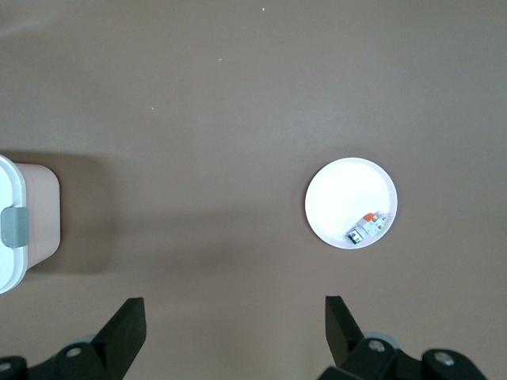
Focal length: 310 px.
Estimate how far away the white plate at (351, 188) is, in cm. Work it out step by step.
Real span ≈ 18.5 cm
Opposite edges: (318, 236), (384, 170)
Span in the image = √((384 - 318)² + (236 - 170)²) = 93 px
Depth = focal length × real span / span in the image = 310 × 18.5 / 93 = 61.7 cm
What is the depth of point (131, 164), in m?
0.634
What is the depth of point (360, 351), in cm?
10.3
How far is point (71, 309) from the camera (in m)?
0.667
